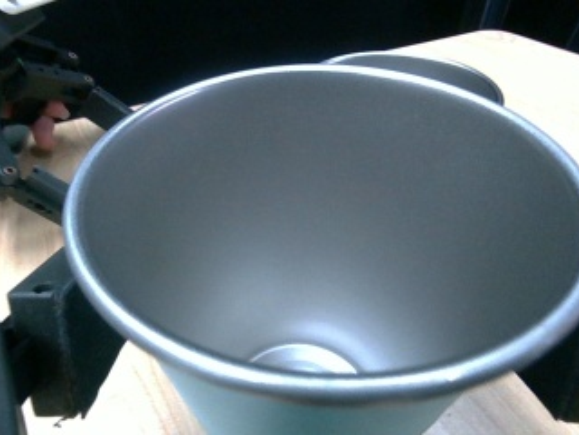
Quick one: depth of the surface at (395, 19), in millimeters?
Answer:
Roughly 1180 millimeters from the viewpoint.
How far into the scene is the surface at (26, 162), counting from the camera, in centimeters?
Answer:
Roughly 26.6 centimeters.
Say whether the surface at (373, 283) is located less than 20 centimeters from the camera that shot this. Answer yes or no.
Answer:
Yes
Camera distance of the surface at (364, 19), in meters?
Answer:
I'd say 1.116 meters.
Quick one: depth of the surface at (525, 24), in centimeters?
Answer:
About 121.4 centimeters from the camera.
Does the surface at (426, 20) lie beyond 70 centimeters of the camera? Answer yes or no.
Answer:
Yes
